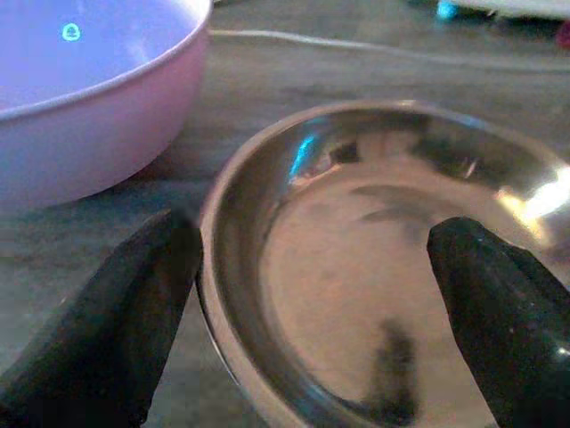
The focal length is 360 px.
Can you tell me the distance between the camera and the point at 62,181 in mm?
117

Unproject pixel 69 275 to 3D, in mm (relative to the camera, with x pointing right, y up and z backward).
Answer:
(-77, -23, -128)

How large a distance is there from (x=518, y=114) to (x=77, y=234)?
24.8 cm

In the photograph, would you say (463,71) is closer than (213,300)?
No

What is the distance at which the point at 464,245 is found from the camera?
81 millimetres

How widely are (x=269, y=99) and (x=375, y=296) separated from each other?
134mm

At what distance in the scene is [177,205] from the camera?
0.153 m

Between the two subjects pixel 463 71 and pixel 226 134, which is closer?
pixel 226 134

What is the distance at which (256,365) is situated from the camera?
95mm

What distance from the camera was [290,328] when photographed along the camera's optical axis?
0.403ft

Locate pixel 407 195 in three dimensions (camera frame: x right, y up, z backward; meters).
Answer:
(0.058, 0.007, -0.171)

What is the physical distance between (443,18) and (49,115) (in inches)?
13.01

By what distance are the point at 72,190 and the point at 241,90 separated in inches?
4.96

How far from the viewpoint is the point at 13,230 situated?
140 mm

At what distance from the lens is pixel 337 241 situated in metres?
0.152

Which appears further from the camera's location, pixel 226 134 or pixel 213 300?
pixel 226 134

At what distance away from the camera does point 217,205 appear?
124mm

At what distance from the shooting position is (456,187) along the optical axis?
17.4 centimetres

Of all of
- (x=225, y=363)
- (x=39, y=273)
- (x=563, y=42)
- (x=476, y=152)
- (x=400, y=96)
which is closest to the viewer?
(x=225, y=363)

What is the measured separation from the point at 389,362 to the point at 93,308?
0.304 feet

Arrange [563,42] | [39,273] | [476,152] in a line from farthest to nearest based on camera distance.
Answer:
1. [563,42]
2. [476,152]
3. [39,273]

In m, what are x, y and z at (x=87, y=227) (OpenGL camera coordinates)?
(-0.079, -0.007, -0.142)

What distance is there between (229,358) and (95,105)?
0.079m
